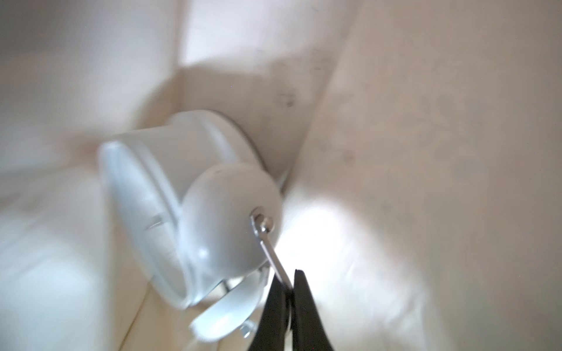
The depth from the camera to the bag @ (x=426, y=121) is 133mm.
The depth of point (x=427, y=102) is 131mm.
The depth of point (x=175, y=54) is 175mm.
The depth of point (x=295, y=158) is 161mm.
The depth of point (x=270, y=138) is 164mm.
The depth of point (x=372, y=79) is 138mm.
